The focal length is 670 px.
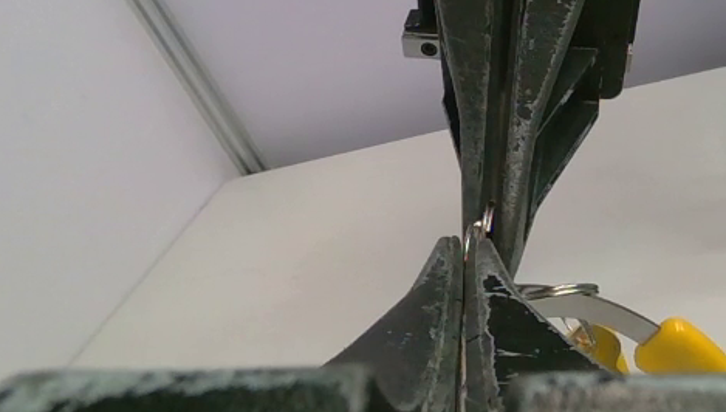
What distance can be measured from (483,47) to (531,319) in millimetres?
92

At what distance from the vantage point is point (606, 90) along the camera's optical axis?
212 mm

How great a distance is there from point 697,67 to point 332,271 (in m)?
0.475

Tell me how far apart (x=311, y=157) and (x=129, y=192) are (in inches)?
9.92

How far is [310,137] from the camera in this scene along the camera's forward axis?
983mm

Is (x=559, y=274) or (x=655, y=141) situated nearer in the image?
(x=559, y=274)

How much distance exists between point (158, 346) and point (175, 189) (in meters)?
0.273

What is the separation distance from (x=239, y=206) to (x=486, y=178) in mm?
777

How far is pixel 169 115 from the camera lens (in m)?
0.948

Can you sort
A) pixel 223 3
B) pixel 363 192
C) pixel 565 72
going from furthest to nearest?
pixel 223 3 > pixel 363 192 > pixel 565 72

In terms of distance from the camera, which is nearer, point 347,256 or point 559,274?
point 559,274

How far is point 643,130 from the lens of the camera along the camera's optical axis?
24.72 inches

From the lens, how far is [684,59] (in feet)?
2.359

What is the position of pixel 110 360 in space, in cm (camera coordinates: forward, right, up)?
(75.0, -25.6, -15.9)

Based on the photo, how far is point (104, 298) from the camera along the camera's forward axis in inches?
32.73

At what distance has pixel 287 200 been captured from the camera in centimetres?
86.7

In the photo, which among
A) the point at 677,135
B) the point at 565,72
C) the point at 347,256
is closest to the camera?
the point at 565,72

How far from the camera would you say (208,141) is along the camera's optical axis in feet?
3.292

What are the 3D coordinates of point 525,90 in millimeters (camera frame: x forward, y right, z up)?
(165, 41, 29)

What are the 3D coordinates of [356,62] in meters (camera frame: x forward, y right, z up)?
(0.882, -0.005, 0.188)

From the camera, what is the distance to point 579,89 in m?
0.207

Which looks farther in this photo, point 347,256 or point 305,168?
point 305,168

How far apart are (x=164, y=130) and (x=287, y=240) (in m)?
0.272
